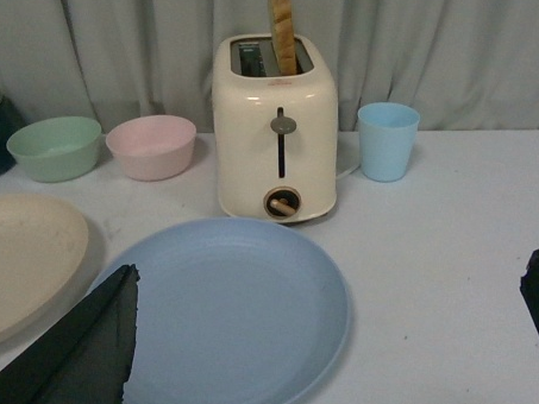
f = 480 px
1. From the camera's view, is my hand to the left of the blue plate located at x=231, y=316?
No
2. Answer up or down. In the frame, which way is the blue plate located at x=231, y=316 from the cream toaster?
Down
